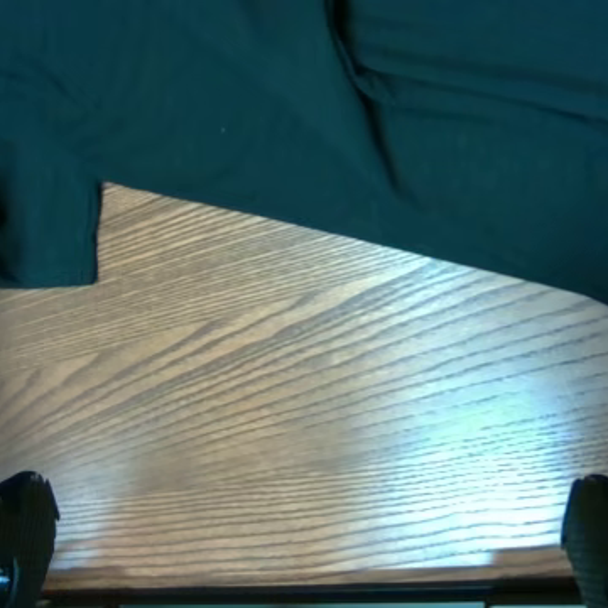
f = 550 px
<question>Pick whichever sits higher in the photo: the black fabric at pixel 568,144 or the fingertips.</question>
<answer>the black fabric at pixel 568,144</answer>
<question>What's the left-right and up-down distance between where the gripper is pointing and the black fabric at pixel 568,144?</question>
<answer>127 millimeters to the right; 30 millimeters up</answer>
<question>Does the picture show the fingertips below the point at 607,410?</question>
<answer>yes</answer>
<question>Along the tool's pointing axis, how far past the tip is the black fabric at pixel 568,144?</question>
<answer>approx. 208 millimeters</answer>
